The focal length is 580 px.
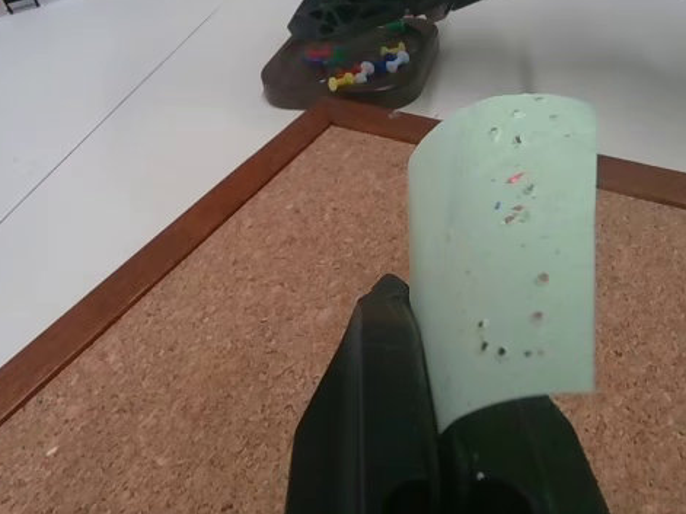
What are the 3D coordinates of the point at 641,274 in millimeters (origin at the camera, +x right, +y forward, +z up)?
(94, 176, -6)

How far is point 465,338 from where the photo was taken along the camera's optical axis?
0.213ft

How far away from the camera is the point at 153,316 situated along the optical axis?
19.6 centimetres

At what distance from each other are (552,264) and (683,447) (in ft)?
0.333

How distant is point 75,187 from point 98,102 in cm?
9.4

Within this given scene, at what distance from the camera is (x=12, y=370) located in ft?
0.613

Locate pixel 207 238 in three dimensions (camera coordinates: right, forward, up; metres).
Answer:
(-0.052, 0.223, 0.007)

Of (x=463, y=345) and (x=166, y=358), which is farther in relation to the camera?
(x=166, y=358)

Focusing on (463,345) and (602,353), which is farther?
(602,353)

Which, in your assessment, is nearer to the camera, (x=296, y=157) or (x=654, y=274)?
(x=654, y=274)

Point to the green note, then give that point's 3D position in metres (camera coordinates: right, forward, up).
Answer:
[517,248], at (0.020, 0.065, 0.001)

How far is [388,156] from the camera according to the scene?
24.4 centimetres

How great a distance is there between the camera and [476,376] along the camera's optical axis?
6.3 cm

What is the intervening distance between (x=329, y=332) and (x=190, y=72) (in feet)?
0.845

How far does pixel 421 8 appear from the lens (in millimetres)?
263

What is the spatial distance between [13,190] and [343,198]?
182 mm

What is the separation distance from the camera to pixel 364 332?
0.225 feet

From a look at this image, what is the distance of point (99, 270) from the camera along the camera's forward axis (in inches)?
9.23
